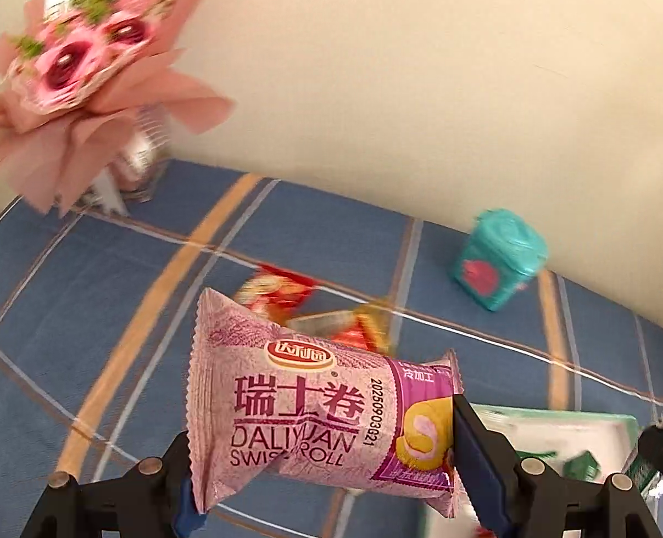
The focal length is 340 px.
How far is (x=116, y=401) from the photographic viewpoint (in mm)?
218

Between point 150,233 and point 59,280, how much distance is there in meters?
0.12

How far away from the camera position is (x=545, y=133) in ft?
1.12

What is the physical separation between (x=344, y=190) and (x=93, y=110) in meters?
0.35

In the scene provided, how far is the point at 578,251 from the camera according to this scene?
422 mm

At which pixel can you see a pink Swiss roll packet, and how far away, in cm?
(307, 412), 7.7 cm

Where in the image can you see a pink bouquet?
[82,66]

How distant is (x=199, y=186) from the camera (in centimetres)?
41.1

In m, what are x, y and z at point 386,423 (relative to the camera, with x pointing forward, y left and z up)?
(0.080, -0.014, -0.040)

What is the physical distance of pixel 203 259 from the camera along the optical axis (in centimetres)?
32.9

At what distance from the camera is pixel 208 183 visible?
0.42 m

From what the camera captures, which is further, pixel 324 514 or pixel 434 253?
pixel 434 253

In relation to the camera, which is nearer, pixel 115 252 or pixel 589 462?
pixel 589 462

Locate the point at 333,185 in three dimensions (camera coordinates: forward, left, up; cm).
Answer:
(47.7, -0.2, 12.1)

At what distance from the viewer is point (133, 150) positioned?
0.914 feet

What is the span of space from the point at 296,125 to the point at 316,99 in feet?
0.16

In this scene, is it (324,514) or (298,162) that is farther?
(298,162)

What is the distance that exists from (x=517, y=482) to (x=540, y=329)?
1.135 feet

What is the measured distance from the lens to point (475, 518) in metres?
0.20

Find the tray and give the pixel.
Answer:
(631, 423)
